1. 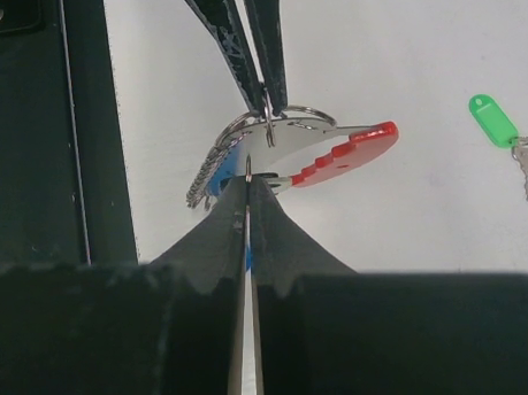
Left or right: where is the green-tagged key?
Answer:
Right
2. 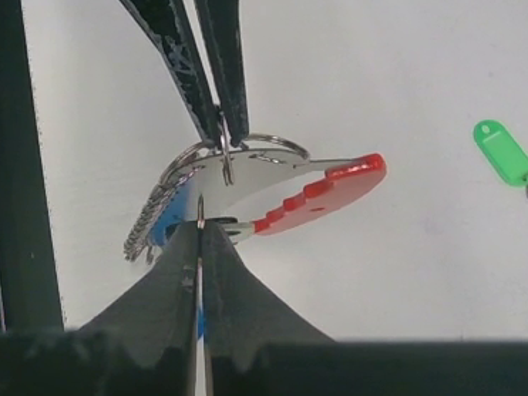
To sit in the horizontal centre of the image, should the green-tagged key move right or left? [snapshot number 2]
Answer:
Left
